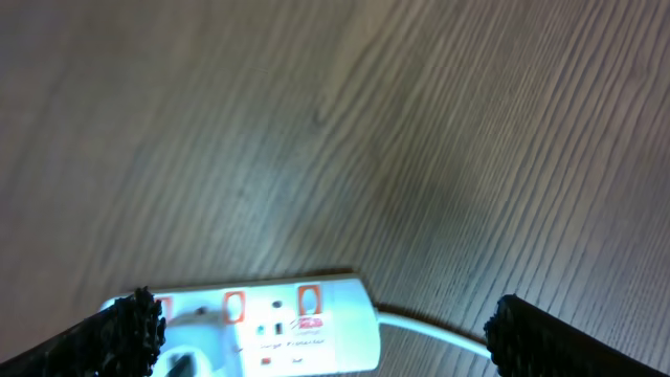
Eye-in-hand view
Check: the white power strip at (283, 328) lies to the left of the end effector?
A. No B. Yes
B
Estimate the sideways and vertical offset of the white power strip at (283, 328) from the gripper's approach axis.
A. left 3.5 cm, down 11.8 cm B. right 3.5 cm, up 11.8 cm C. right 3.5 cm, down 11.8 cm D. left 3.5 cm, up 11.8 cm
A
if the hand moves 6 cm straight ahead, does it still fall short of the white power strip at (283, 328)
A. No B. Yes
B
